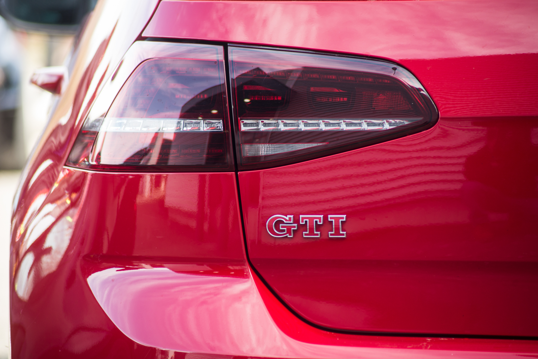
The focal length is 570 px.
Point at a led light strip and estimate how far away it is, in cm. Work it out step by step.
Pixel: (321, 124)
Edges: (241, 125), (420, 119)
Span in pixels = √((420 - 241)² + (125 - 119)²) = 179 px
Real span ≈ 24.5 cm
Distance = focal length × real span / span in pixels = 570 × 24.5 / 179 = 78.0 cm
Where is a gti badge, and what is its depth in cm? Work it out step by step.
Pixel: (310, 222)
Edges: (265, 225), (341, 225)
Span in pixels = 341 - 265 = 76 px
Real span ≈ 10.3 cm
Distance = focal length × real span / span in pixels = 570 × 10.3 / 76 = 77.2 cm
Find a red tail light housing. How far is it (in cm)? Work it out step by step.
Pixel: (262, 111)
Edges: (82, 124), (429, 98)
Span in pixels = √((429 - 82)² + (124 - 98)²) = 348 px
Real span ≈ 47.7 cm
Distance = focal length × real span / span in pixels = 570 × 47.7 / 348 = 78.1 cm
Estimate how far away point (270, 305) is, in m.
0.784
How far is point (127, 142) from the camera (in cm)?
79.1
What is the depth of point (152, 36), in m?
0.796
